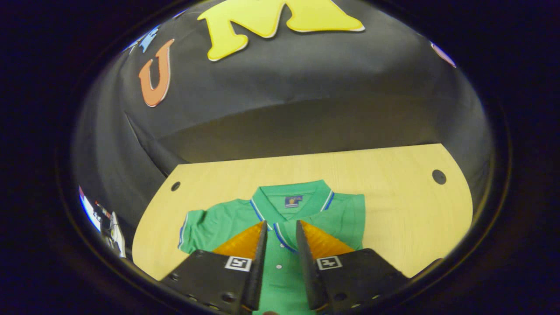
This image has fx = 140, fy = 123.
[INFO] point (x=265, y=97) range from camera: 257 mm
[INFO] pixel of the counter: (x=393, y=183)
